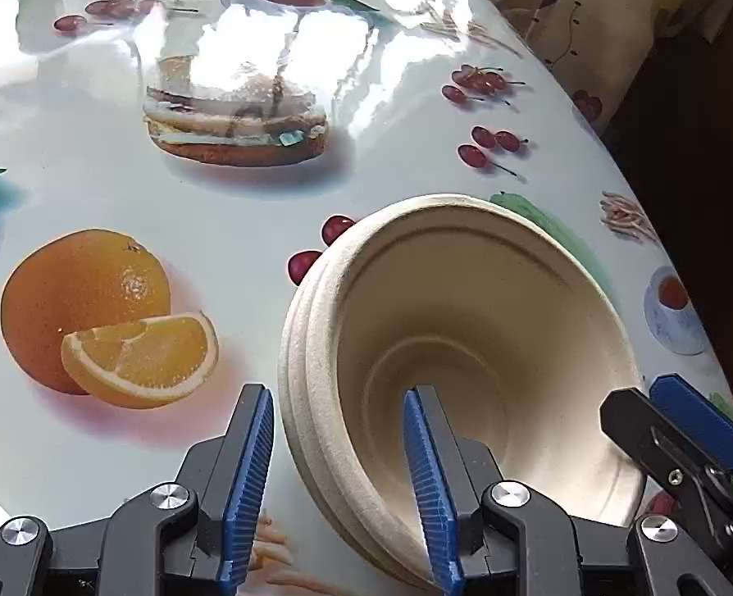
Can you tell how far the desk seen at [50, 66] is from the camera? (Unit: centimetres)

about 19.5 centimetres

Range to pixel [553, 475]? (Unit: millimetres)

about 165 millimetres

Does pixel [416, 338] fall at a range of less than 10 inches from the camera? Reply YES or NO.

YES

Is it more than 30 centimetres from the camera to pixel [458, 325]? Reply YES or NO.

NO

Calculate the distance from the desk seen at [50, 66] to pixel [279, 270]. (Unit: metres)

about 0.159 metres

